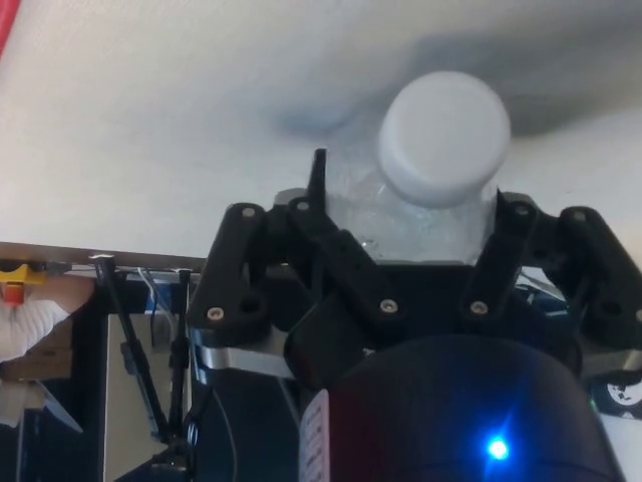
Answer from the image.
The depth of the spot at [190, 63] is 18.6 cm.
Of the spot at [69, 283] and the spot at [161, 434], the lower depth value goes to the spot at [161, 434].
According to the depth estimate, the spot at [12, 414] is 320.1 cm from the camera.
